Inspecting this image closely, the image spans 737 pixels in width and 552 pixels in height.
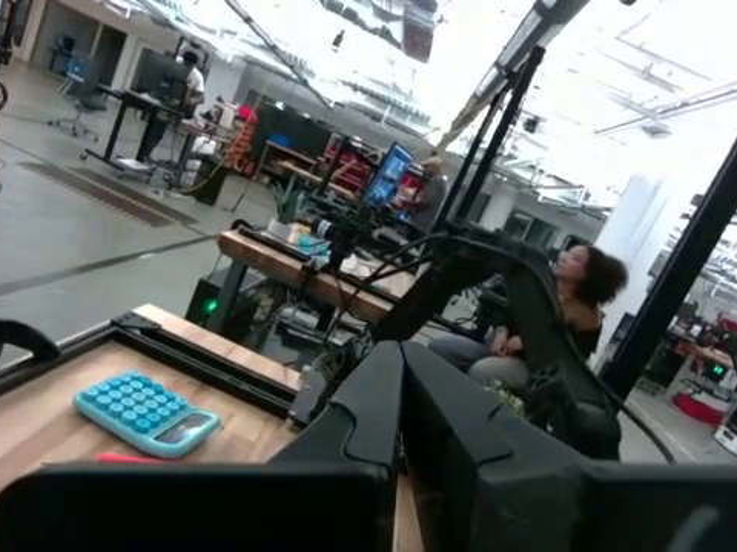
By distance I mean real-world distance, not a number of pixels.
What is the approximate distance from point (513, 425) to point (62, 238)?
3.973 metres

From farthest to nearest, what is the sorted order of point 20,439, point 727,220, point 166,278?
point 166,278
point 727,220
point 20,439

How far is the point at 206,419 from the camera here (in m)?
0.647

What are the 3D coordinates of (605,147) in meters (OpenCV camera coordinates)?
(2.408, -1.303, 5.069)

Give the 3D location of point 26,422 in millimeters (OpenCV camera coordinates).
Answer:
(-378, 162, 538)

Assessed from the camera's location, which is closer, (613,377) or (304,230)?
(613,377)

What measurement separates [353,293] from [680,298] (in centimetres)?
115.5

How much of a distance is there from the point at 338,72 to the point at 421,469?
5755 millimetres

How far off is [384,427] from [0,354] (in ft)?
2.438

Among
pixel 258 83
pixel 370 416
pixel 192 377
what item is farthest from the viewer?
pixel 258 83

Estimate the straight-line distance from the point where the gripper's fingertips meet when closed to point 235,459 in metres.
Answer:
0.597

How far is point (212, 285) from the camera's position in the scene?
2.241m

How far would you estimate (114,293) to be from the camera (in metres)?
2.954

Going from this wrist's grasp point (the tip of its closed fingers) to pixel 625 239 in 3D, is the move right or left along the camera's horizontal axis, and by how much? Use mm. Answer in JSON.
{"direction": "right", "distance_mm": 2565}

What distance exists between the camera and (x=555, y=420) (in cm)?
49.7

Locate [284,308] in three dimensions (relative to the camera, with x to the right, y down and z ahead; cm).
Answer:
(-52.5, 20.7, 310.8)

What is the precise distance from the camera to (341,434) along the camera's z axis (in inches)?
2.54

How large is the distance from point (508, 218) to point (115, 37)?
193.32 inches

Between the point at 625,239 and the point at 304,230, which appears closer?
the point at 304,230

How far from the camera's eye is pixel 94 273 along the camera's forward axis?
3.087m

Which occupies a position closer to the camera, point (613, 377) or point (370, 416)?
point (370, 416)

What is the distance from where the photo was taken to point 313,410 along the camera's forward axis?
78.9cm

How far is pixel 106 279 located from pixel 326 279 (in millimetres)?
1927

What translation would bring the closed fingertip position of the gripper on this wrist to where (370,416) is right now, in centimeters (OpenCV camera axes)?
(-0.8, 0.0, -4.0)

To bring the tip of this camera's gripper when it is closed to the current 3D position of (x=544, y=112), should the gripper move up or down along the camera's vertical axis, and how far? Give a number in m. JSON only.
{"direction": "up", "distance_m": 1.692}

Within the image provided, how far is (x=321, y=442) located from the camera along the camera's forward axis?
0.204 ft

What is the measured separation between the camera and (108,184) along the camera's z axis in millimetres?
5116
